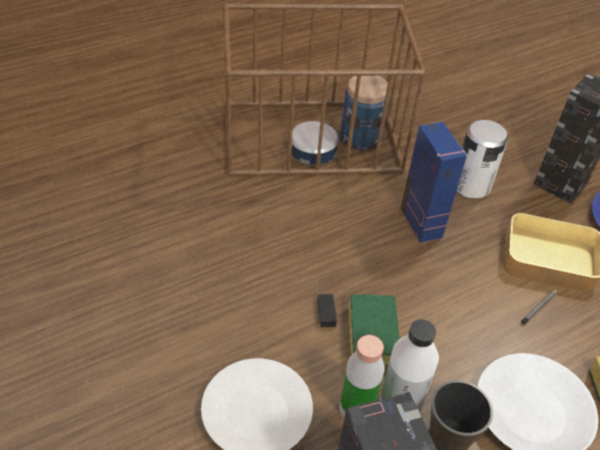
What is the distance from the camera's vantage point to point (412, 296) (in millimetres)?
1077

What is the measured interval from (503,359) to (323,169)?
17.55 inches

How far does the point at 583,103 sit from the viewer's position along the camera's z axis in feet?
3.655

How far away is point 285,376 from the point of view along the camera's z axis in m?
0.956

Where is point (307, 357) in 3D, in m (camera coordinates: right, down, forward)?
(0.010, 0.181, 0.994)

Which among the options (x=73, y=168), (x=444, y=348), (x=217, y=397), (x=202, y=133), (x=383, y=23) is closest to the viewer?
(x=217, y=397)

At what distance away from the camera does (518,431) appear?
931mm

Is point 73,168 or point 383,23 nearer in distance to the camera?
point 73,168

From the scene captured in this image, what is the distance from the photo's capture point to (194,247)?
1119mm

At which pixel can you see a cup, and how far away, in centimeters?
(458,415), 92.7 centimeters

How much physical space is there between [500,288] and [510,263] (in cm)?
4.1

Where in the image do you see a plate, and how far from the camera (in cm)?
(538,404), 96.0 cm

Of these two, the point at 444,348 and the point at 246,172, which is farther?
the point at 246,172

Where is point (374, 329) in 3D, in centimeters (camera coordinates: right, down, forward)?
(10.2, 14.3, 99.7)

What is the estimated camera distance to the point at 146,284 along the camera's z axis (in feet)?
3.493

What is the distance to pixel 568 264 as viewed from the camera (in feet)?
3.720

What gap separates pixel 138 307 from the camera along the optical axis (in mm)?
1036

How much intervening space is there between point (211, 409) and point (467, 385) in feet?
1.048

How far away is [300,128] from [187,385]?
517mm
